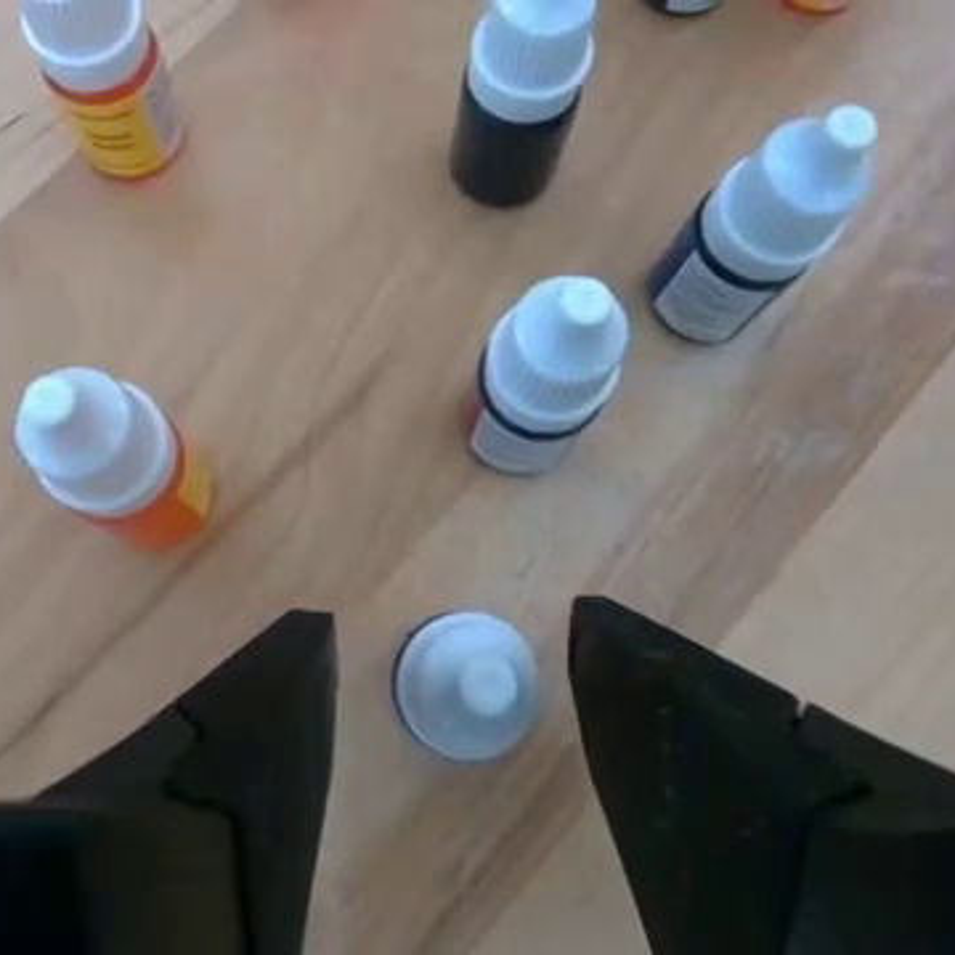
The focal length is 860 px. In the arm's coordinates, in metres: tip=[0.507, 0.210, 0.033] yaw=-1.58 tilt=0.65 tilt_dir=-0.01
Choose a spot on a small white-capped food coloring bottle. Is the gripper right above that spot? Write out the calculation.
Small white-capped food coloring bottle: pixel (462, 683)
Going straight down, the gripper lands at: (456, 627)
Offset right in the picture: about -0.001 m
Offset up in the picture: about -0.007 m
Picture right, in the arm's axes = (cos(yaw), sin(yaw)) = (cos(-1.58), sin(-1.58)) = (-0.009, -1.000)
Picture up, in the arm's axes = (-sin(yaw), cos(yaw)) = (1.000, -0.009)
Move = offset right * picture right + offset up * picture up = -0.001 * (-0.009, -1.000) + (-0.007) * (1.000, -0.009) = (-0.007, 0.001) m
New position = tip + move = (0.507, 0.210) + (-0.007, 0.001) = (0.500, 0.211) m
Distance to move = sqrt((-0.007)^2 + 0.001^2) = 0.007 m
Lined up (within 0.02 m)? 0.007 < 0.02, so yes
